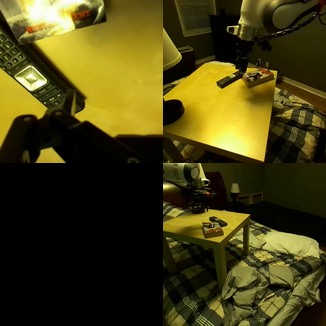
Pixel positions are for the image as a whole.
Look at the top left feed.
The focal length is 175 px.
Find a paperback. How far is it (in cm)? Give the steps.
Position in the image: (51, 18)
Edge pixels: (4, 17), (102, 17)
Span in the image = 102 − 4 = 98 px
Real span ≈ 10.2 cm
Depth = focal length × real span ÷ span in the image = 175 × 10.2 ÷ 98 = 18.2 cm
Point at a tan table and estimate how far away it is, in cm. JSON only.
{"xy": [144, 63], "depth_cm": 25.7}
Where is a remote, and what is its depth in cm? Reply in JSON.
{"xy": [23, 63], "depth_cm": 21.6}
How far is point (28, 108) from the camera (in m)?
0.30
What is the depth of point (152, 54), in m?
0.25
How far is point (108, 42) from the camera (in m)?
0.23
